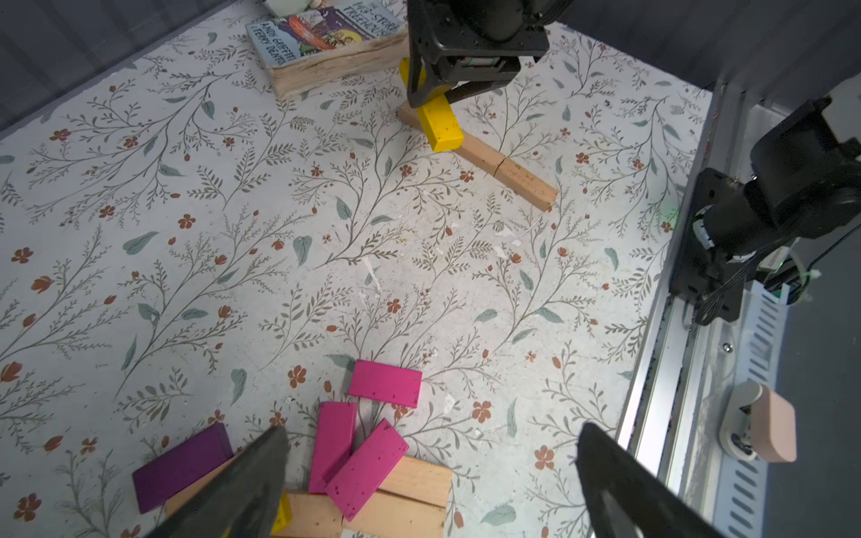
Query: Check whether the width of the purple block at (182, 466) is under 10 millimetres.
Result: No
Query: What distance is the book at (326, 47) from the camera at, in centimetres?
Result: Around 39.9 centimetres
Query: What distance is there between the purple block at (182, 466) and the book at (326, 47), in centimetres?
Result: Around 45.0 centimetres
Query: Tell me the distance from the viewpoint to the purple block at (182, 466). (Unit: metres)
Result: Around 0.226 metres
